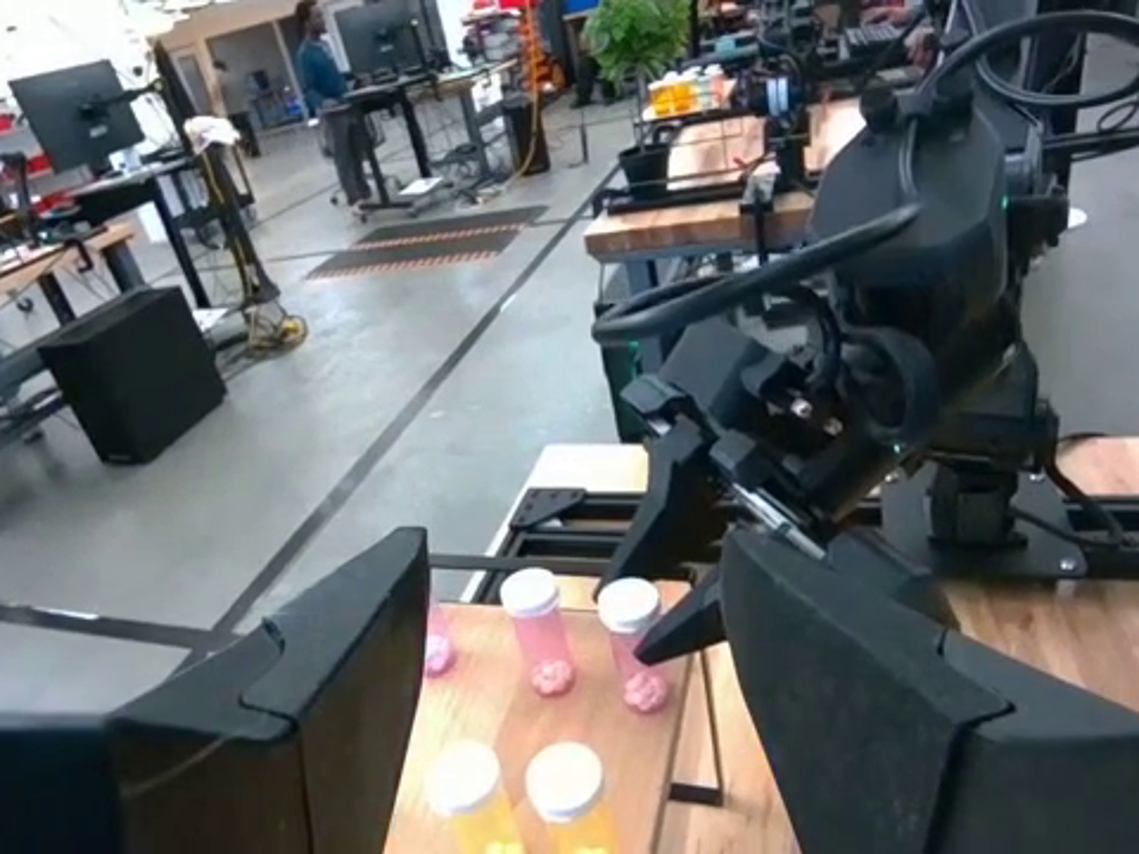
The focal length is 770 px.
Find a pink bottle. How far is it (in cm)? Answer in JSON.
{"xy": [527, 591], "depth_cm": 35.1}
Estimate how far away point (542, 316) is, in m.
3.370
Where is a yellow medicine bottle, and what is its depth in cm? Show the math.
Position in the image: (463, 793)
Edge pixels: (437, 813), (503, 793)
Apparent size = √((503 − 437)² + (813 − 793)²) = 69 px
Physical size ≈ 2.4 cm
Depth = focal length × physical size / apparent size = 770 × 2.4 / 69 = 26.8 cm
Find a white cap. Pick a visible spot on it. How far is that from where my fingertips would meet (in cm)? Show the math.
Where the fingertips would meet: at (591, 567), depth ≈ 11.0 cm
White cap: at (565, 772), depth ≈ 26.4 cm
Ahead = object depth − fingertip depth = 26.4 − 11.0 = 15.4 cm
Right of the fingertips ≈ 0.6 cm
Down from the fingertips ≈ 9.8 cm
Straight-line distance = √(ahead² + right² + down²) = √(15.4² + 0.6² + 9.8²) = 18.3 cm
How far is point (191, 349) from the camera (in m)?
3.198
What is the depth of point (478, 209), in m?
5.116
